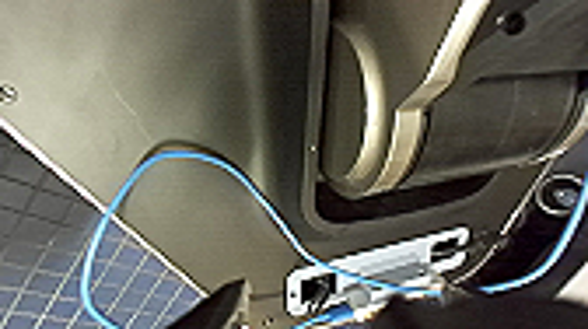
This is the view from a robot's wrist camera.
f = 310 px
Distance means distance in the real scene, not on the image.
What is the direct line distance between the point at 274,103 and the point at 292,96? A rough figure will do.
16 mm.
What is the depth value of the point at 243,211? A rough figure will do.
253 mm.
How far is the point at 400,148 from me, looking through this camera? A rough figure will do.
169 mm.
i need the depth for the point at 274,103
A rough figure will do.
221 mm.
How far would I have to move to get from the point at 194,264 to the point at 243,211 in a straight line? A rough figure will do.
59 mm.
